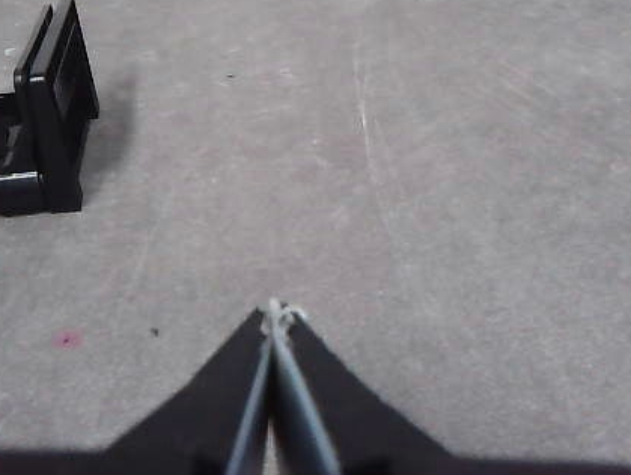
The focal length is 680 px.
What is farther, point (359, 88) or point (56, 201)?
point (359, 88)

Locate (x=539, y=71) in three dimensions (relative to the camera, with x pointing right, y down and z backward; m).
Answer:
(0.155, -0.115, -0.472)

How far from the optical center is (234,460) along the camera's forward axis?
8.4 centimetres

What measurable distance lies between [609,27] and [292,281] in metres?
0.370

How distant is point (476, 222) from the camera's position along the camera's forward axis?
1.122 ft

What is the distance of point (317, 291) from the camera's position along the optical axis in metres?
0.305

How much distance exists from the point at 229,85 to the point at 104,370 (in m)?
0.256

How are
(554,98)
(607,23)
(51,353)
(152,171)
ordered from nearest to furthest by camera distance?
(51,353)
(152,171)
(554,98)
(607,23)

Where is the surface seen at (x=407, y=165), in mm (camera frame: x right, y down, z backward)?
(52, -41, -384)

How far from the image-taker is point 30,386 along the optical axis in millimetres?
264

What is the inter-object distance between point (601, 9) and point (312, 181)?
33.8 centimetres

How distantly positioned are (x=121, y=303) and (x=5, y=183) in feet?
0.337

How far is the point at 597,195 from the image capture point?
358 millimetres

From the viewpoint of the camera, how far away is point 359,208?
35.3 cm

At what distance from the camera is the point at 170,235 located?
338mm

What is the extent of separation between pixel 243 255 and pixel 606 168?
20.5 centimetres

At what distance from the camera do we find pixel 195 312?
295 mm

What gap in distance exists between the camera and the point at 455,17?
557mm

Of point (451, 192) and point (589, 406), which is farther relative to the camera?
point (451, 192)

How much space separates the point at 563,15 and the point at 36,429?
496 mm

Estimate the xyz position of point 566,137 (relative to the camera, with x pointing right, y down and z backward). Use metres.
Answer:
(0.146, -0.058, -0.402)

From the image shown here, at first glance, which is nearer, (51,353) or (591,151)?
(51,353)

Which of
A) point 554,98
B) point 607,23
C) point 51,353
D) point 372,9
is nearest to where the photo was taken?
point 51,353
